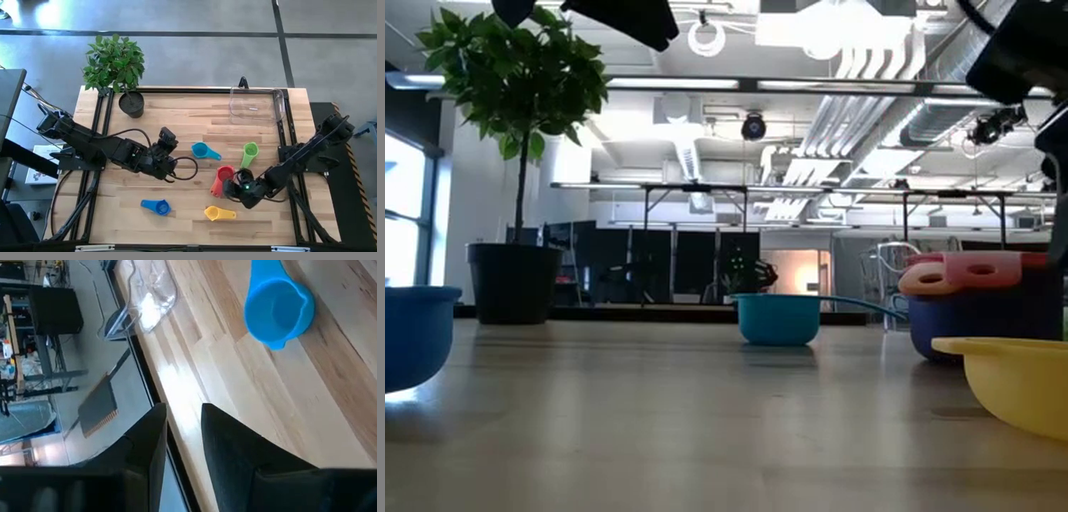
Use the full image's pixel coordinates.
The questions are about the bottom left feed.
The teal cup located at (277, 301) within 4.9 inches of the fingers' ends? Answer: Nope
